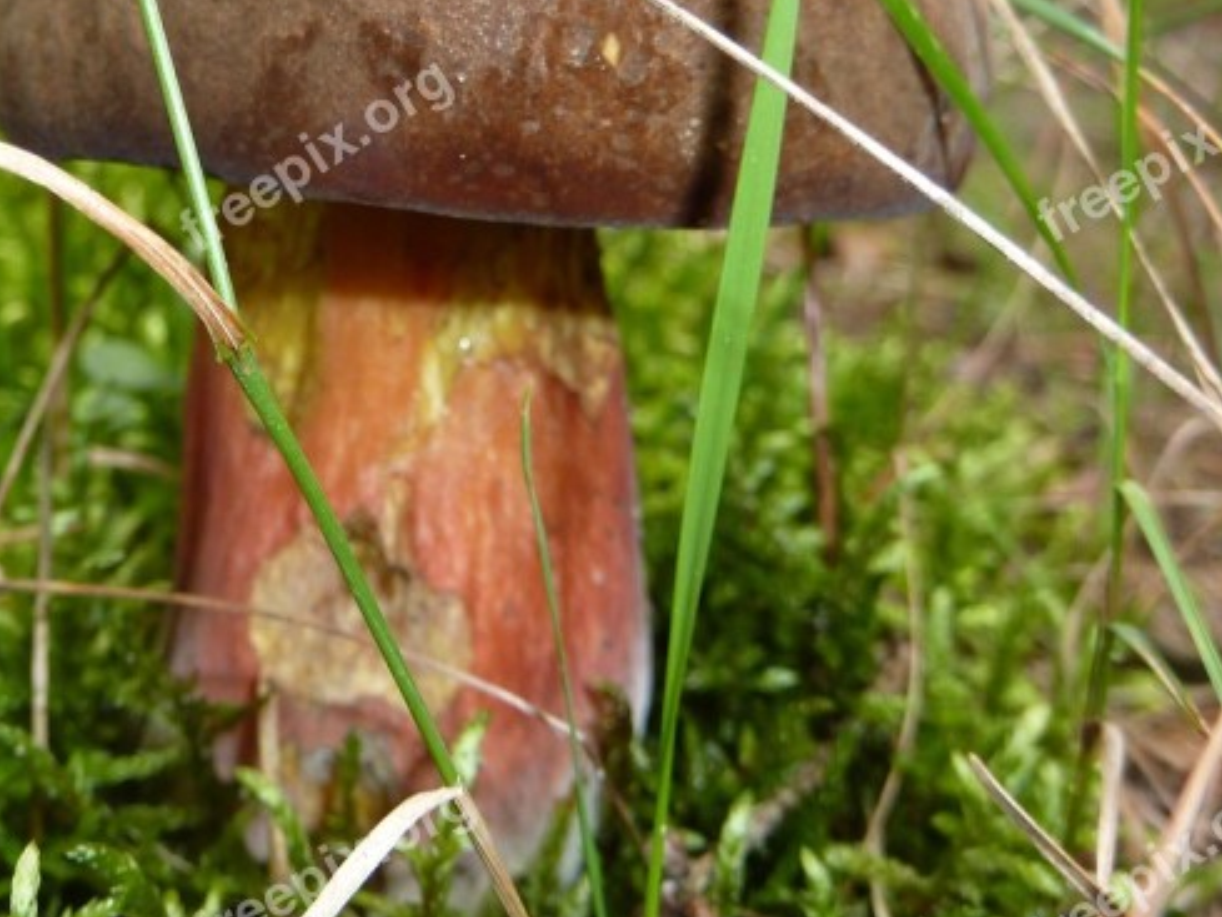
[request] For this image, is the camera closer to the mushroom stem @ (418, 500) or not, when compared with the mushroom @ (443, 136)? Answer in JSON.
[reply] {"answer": false}
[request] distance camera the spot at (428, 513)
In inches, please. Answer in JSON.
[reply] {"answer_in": 7.8}
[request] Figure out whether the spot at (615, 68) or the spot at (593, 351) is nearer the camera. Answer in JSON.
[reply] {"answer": "spot at (615, 68)"}
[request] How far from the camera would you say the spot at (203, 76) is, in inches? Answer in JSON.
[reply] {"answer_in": 6.2}
